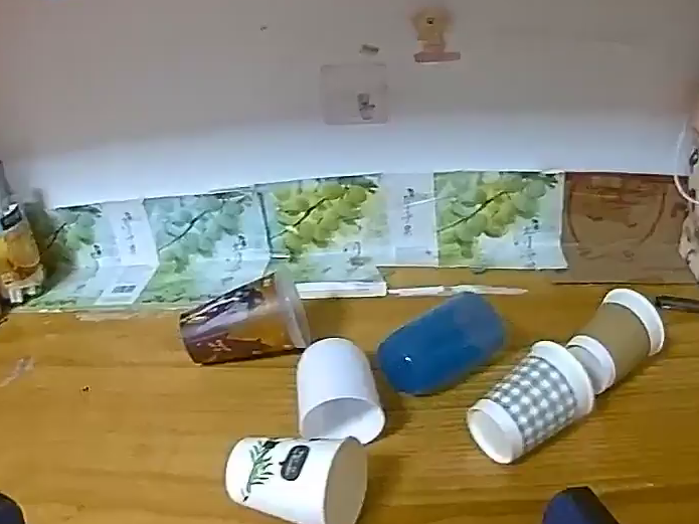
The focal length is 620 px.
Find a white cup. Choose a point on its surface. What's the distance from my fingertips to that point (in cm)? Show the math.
Where the fingertips would meet: pixel (291, 486), depth ≈ 12.9 cm
White cup: pixel (307, 483), depth ≈ 39.7 cm
Ahead = object depth - fingertip depth = 39.7 - 12.9 = 26.8 cm
Right of the fingertips ≈ 1.2 cm
Down from the fingertips ≈ 7.3 cm
Straight-line distance = sqrt(ahead^2 + right^2 + down^2) = sqrt(26.8^2 + 1.2^2 + 7.3^2) = 27.8 cm
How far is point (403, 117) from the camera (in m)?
0.656
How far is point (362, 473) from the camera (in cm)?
44.1
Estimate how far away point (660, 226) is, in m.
0.658
